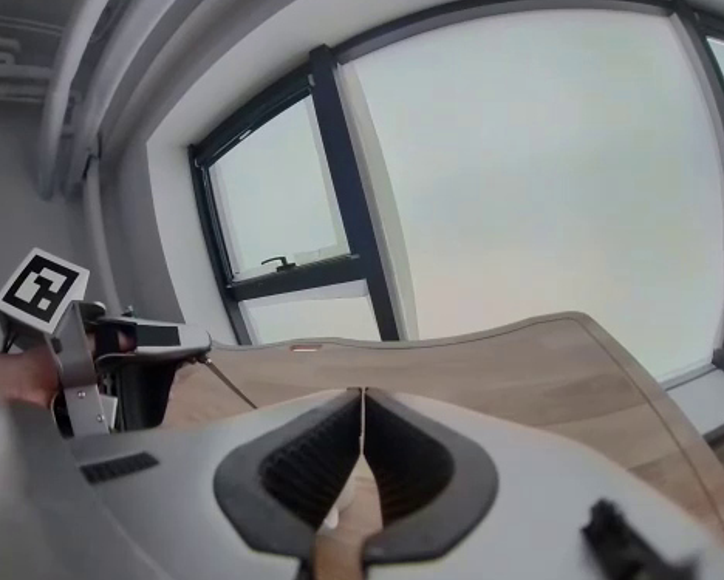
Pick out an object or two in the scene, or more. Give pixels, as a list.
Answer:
- spoon (228,384)

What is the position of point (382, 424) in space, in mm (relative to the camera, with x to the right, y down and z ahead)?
(9, 58, 94)

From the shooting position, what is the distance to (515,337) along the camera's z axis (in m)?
0.401

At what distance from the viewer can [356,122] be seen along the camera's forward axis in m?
0.752

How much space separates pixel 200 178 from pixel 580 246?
1800 millimetres

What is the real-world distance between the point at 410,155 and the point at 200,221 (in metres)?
1.147

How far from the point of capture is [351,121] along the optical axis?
72.9 centimetres

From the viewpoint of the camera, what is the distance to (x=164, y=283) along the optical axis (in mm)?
996

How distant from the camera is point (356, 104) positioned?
756mm

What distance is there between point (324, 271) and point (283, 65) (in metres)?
0.899

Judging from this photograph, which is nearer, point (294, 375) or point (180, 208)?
point (294, 375)

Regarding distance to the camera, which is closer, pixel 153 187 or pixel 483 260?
pixel 483 260

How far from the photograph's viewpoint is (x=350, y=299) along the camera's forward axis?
100.3 centimetres

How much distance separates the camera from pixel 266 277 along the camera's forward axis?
1.116 metres

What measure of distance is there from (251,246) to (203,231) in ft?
1.030

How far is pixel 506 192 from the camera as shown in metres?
0.675

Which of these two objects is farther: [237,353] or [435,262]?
[435,262]

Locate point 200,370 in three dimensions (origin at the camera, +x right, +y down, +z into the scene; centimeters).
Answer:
(-50.5, 25.8, 63.5)
